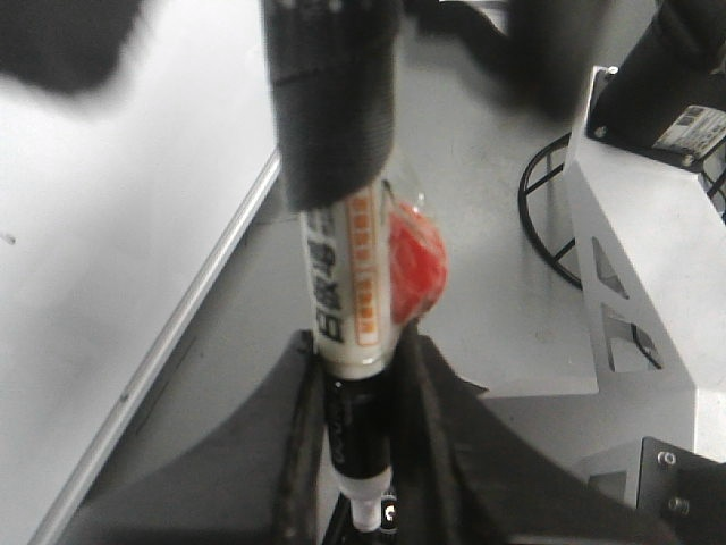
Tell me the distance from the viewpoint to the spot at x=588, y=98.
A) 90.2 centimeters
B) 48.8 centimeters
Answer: B
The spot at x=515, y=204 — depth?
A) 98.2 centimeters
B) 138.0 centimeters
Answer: B
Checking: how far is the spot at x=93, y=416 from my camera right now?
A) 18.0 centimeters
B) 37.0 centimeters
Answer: B
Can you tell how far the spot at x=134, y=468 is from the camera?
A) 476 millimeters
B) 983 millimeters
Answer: B
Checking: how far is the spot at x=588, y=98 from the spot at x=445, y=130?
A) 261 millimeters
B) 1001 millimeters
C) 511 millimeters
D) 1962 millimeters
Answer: B
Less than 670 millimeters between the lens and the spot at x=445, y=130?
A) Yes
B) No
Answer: B
